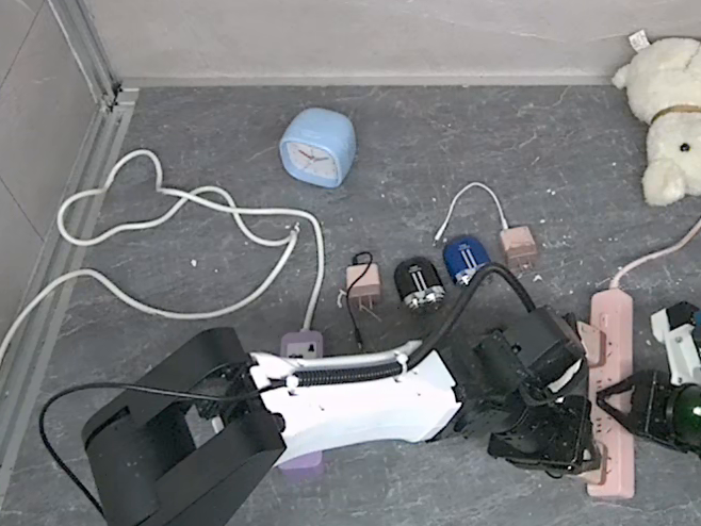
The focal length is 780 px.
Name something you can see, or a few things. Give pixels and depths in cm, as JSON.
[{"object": "black electric shaver", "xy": [420, 285], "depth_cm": 96.5}, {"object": "cream teddy bear", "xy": [693, 144], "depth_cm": 105.1}, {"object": "white power cable", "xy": [242, 214], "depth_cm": 106.4}]
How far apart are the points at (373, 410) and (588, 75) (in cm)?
83.8
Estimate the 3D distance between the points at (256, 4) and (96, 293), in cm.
46.2
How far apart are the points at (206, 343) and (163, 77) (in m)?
0.87
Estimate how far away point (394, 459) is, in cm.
86.8
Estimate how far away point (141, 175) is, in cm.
111.9
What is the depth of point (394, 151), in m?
1.15
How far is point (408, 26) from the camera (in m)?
1.18
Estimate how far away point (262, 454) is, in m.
0.45
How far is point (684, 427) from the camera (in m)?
0.76
